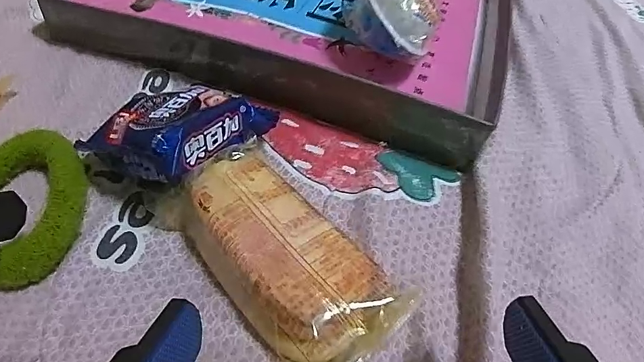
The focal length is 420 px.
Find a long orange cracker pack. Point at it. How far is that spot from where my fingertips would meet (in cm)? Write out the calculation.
Where the fingertips would meet: pixel (358, 302), depth ≈ 12.9 cm
Long orange cracker pack: pixel (285, 250), depth ≈ 13.2 cm
Forward = object depth − fingertip depth = 13.2 − 12.9 = 0.3 cm
Right of the fingertips ≈ -2.4 cm
Down from the fingertips ≈ -1.6 cm
Distance = √(forward² + right² + down²) = √(0.3² + (-2.4)² + (-1.6)²) = 2.9 cm
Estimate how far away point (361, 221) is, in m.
0.18
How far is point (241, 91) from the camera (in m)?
0.21
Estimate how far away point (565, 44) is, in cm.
29.3
